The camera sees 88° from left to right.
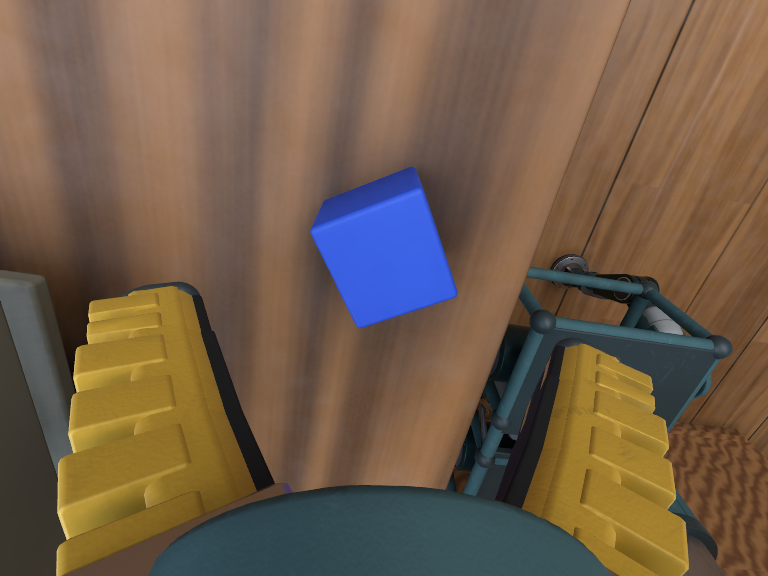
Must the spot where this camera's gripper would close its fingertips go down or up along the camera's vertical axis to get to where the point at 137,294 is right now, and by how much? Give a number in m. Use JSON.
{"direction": "up", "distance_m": 0.020}

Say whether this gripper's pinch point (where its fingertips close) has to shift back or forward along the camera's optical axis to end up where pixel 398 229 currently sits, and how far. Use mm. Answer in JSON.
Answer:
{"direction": "forward", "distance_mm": 21}

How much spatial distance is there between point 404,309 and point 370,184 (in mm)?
53

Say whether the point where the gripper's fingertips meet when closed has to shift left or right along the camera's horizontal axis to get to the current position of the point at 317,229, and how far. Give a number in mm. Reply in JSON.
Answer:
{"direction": "left", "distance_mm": 21}

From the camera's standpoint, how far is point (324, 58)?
0.480ft

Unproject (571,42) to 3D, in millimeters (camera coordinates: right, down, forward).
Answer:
(68, -89, 145)

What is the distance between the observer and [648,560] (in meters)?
0.062

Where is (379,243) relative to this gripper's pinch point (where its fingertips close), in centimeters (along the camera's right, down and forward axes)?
(0.0, -3.7, 2.4)

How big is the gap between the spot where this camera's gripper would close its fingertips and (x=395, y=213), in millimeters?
51

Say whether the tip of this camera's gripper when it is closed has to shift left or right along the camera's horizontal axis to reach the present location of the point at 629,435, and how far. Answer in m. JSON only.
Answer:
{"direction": "right", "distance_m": 0.054}

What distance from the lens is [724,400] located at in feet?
4.190

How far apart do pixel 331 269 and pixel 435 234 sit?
39mm

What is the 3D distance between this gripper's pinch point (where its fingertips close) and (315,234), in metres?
0.051

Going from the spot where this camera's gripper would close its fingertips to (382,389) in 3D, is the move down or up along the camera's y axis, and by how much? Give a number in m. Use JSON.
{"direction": "down", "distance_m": 0.035}

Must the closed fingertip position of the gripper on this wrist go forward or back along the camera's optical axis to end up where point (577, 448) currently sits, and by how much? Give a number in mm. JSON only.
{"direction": "back", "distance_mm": 40}

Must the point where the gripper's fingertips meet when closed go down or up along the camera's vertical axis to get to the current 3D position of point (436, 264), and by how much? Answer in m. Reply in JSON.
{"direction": "up", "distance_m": 0.030}

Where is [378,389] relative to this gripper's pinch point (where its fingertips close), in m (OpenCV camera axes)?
(-0.001, 0.035, 0.105)

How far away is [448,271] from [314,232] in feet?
0.165

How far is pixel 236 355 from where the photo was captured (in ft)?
0.689

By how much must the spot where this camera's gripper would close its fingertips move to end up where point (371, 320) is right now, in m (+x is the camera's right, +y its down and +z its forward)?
(-0.003, -0.009, 0.039)
